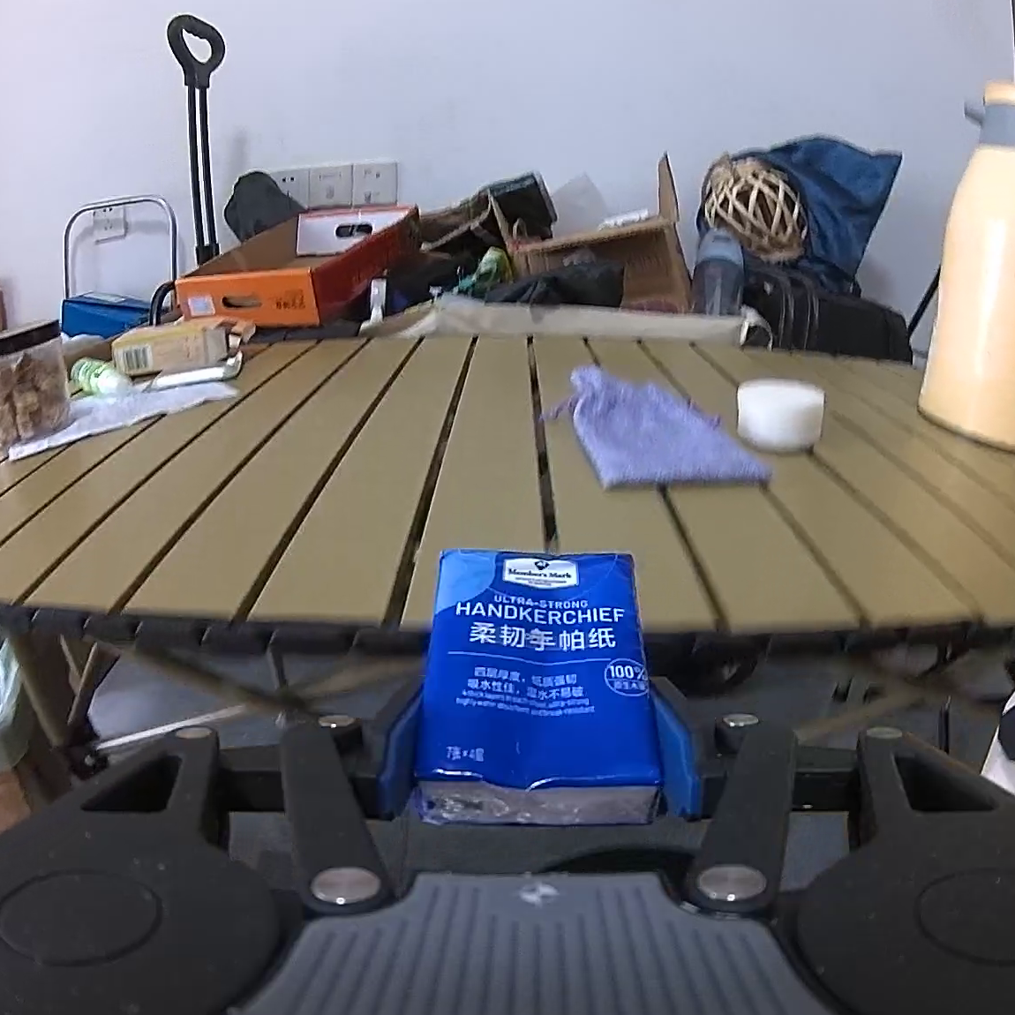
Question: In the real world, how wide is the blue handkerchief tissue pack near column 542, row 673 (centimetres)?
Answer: 5cm

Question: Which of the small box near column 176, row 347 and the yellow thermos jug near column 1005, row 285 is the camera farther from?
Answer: The small box

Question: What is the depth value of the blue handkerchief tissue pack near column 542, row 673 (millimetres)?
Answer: 143mm

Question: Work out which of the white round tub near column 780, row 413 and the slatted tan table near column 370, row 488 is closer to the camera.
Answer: The slatted tan table

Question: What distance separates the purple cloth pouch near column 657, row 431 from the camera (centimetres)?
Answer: 40cm

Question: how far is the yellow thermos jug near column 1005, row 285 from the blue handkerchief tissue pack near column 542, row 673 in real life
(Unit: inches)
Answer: 20in

